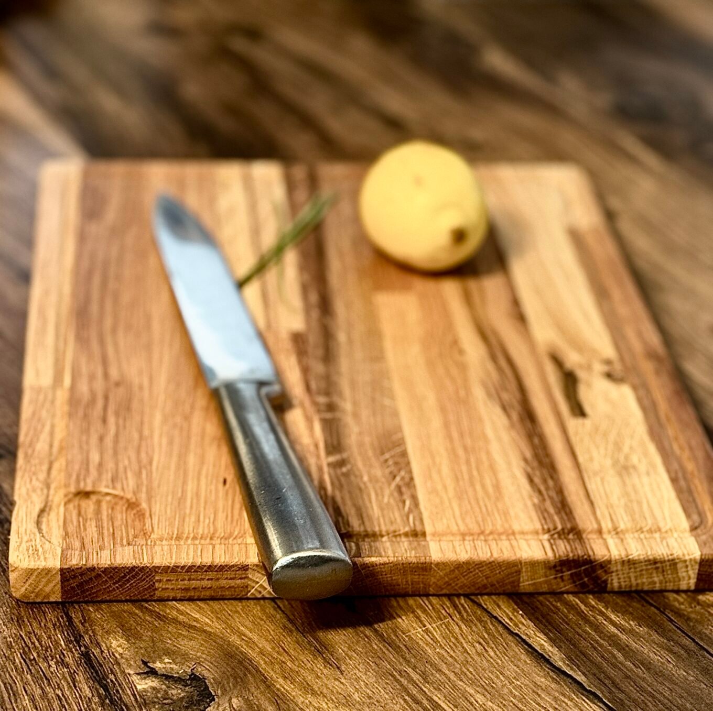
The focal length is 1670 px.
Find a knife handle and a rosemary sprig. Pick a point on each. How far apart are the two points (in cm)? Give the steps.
Knife handle: pixel (281, 501), depth ≈ 67.0 cm
Rosemary sprig: pixel (291, 234), depth ≈ 87.6 cm
Offset in the image plane ≈ 12.2 cm
Depth offset = 87.6 - 67.0 = 20.6 cm
Straight-line distance = √(offset in the image plane² + depth offset²) = √(12.2² + 20.6²) = 23.9 cm
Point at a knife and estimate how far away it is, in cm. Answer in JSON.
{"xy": [250, 415], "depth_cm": 72.5}
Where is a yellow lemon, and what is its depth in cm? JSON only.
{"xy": [423, 206], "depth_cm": 81.8}
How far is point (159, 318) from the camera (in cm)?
81.0
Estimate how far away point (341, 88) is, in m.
1.085
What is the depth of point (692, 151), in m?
1.042
